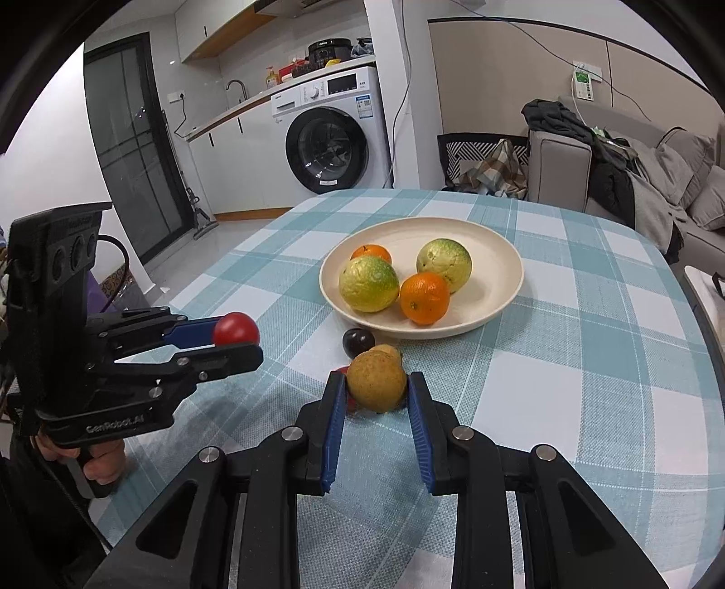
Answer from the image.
(1) How far away does the point at (413, 366) sit from the point where this was shot in cm?
Solution: 22 centimeters.
(2) How far away does the point at (204, 403) sit from the point where this was shot in cm?
Solution: 21 centimeters.
(3) How far away does the point at (370, 276) sit from the point where this was shot in cm?
Solution: 23 centimeters.
(4) How far away does the point at (149, 218) sit from the point where this was shot in cm?
Solution: 181 centimeters.
(5) How far away does the point at (531, 357) sit from the point where this was shot in cm?
Solution: 20 centimeters.
(6) How far away does the point at (469, 122) sit from the point where this was shot in cm?
Solution: 157 centimeters.
(7) How far away does the point at (454, 138) sit from the point where this was shot in cm?
Solution: 158 centimeters.
